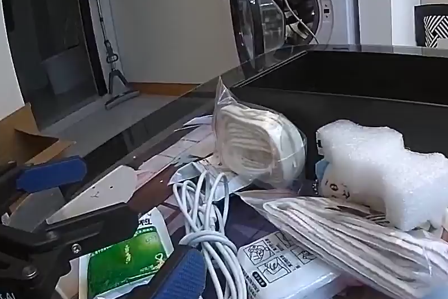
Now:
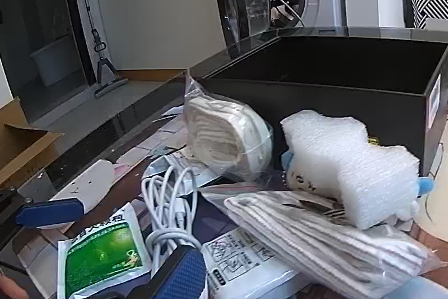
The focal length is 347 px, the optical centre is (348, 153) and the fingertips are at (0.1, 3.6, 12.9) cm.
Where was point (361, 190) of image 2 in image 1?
[406, 192]
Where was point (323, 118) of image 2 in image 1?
[360, 127]
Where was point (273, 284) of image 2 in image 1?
[314, 286]
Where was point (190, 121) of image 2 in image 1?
[221, 129]
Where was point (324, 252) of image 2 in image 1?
[368, 253]
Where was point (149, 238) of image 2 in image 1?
[183, 241]
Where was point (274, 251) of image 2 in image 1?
[316, 253]
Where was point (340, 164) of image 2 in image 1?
[383, 169]
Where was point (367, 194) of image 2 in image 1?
[412, 196]
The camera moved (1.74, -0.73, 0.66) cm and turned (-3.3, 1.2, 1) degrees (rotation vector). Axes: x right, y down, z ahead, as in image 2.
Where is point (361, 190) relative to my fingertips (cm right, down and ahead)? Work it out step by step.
Match in image 1: (406, 192)
Lens distortion: small
With the camera's turn undone = (406, 192) rotated by (3.3, -1.2, -1) degrees = (399, 171)
Disparity in x = 399 − 361 = 38 px
Pixels from centre = 399 − 348 = 51 px
Depth = (focal length × move right − pixels from centre × move ahead) / disparity = (347 × 1.74 − 51 × 0.66) / 38 = (603.78 − 33.66) / 38 = 570.12 / 38 = 15.0 cm
Right of the camera = (x − centre x) × depth / focal length = (361 − 348) × 15.0 / 347 = 0.6 cm
Down from the camera = (y − centre y) × depth / focal length = (190 − 153) × 15.0 / 347 = 1.6 cm
Offset = (right, down, depth) − fingertips = (0.6, 1.6, 15.0) − (0.1, 3.6, 12.9) = (0.5, -2.0, 2.1) cm
Would the fingertips close on that exact spot? no
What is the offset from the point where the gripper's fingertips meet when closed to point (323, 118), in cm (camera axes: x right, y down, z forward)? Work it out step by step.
Match in image 1: (360, 127)
Lens distortion: small
With the camera's turn undone = (360, 127) rotated by (3.3, -1.2, -1) degrees = (352, 107)
Disparity in x = 352 − 323 = 29 px
Pixels from centre = 352 − 348 = 4 px
Depth = (focal length × move right − pixels from centre × move ahead) / disparity = (347 × 1.74 − 4 × 0.66) / 29 = (603.78 − 2.64) / 29 = 601.14 / 29 = 20.7 cm
Right of the camera = (x − centre x) × depth / focal length = (323 − 348) × 20.7 / 347 = -1.5 cm
Down from the camera = (y − centre y) × depth / focal length = (118 − 153) × 20.7 / 347 = -2.1 cm
Offset = (right, down, depth) − fingertips = (-1.5, -2.1, 20.7) − (0.1, 3.6, 12.9) = (-1.6, -5.7, 7.8) cm
Would the fingertips close on that exact spot? no
